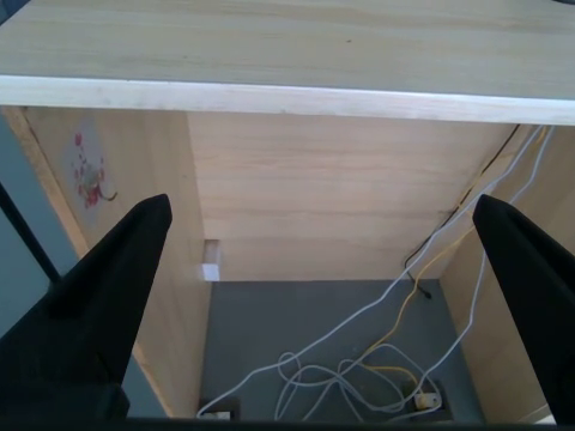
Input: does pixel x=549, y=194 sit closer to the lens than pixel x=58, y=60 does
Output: no
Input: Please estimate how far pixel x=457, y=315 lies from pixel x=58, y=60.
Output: The real-world distance between pixel x=457, y=315 and pixel x=58, y=60 is approximately 121.4cm.
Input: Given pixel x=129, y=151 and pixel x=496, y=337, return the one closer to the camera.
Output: Of pixel x=129, y=151 and pixel x=496, y=337, the lower depth value goes to pixel x=129, y=151.
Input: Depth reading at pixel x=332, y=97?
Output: Pixel x=332, y=97 has a depth from the camera of 21.7cm.
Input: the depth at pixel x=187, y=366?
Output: The distance between the lens and pixel x=187, y=366 is 86.3cm.
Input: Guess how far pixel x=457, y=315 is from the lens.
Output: From the lens, pixel x=457, y=315 is about 118.3cm away.
